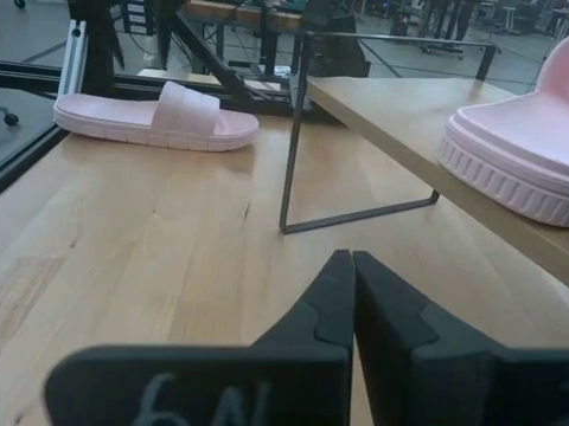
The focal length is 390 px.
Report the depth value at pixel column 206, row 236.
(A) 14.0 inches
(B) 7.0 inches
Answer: (A) 14.0 inches
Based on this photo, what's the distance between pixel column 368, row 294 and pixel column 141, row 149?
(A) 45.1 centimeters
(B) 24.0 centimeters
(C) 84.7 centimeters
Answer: (A) 45.1 centimeters
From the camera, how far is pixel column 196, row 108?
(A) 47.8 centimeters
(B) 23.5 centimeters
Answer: (A) 47.8 centimeters
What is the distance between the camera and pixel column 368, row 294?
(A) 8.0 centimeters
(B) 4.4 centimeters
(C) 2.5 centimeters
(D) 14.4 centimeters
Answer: (A) 8.0 centimeters
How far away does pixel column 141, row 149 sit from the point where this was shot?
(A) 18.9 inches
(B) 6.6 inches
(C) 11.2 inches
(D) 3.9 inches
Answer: (A) 18.9 inches
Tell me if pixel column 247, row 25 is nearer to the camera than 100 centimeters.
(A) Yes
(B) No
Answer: (B) No
